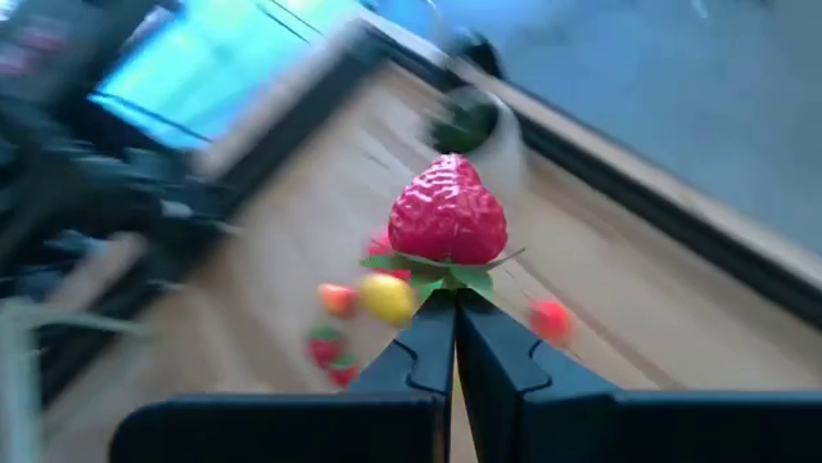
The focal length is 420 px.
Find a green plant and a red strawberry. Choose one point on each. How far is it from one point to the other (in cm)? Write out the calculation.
Green plant: pixel (460, 129), depth ≈ 35.5 cm
Red strawberry: pixel (446, 223), depth ≈ 10.1 cm
Offset in the image plane ≈ 9.0 cm
Depth offset = 35.5 - 10.1 = 25.4 cm
Total distance = √(offset in the image plane² + depth offset²) = √(9.0² + 25.4²) = 26.9 cm
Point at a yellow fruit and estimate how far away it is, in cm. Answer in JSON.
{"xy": [387, 293], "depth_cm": 37.3}
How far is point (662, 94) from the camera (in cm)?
131.5
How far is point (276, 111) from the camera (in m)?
0.593
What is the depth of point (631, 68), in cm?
139.5
